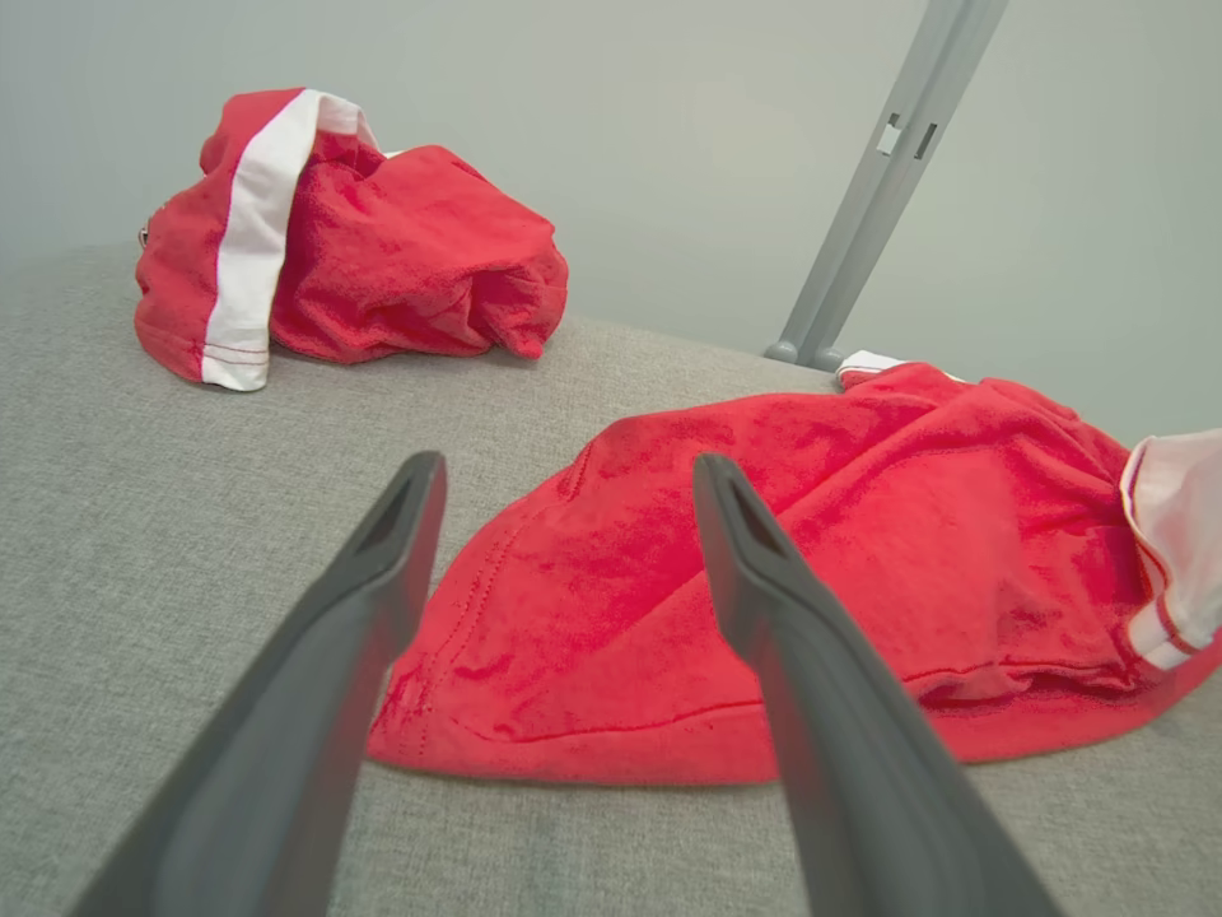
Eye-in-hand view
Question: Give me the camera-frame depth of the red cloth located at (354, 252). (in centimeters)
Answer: Roughly 27.2 centimeters.

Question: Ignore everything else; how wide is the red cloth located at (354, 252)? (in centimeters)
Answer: Close to 12.4 centimeters.

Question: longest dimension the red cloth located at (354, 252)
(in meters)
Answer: Approximately 0.177 meters.

